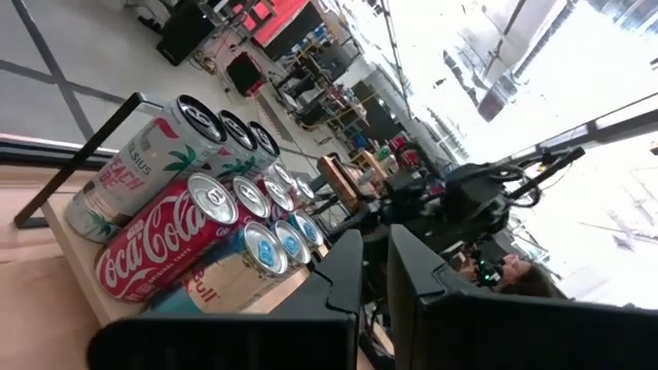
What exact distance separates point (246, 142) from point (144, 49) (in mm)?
3133

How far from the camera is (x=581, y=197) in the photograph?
3.988 m

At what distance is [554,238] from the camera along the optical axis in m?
4.263

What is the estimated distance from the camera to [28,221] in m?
0.318

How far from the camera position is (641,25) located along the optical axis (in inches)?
88.45

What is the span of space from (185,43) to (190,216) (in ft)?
11.213

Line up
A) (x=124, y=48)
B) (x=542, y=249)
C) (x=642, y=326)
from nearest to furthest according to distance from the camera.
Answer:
(x=642, y=326), (x=124, y=48), (x=542, y=249)

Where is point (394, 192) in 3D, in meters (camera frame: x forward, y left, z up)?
(0.457, -0.087, -0.007)

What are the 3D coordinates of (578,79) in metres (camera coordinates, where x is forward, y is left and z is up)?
(2.988, -2.245, 0.981)

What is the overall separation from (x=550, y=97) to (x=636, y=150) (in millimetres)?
905

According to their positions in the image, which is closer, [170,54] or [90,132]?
[90,132]

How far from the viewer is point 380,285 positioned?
70.5 centimetres

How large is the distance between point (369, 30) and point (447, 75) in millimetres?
1309

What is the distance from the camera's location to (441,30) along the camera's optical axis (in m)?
4.562

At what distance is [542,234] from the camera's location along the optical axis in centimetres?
436.9

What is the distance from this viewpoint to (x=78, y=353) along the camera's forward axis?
0.282 meters

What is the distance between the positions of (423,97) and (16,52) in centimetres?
446.0

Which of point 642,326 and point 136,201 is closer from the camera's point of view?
point 642,326

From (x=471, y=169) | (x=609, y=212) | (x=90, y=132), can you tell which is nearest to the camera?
(x=471, y=169)

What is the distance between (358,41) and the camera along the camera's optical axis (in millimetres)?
4884

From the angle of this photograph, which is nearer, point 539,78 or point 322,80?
point 539,78

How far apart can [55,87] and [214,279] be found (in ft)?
6.579

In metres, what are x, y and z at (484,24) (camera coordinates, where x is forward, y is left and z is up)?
(3.957, -1.843, 1.961)
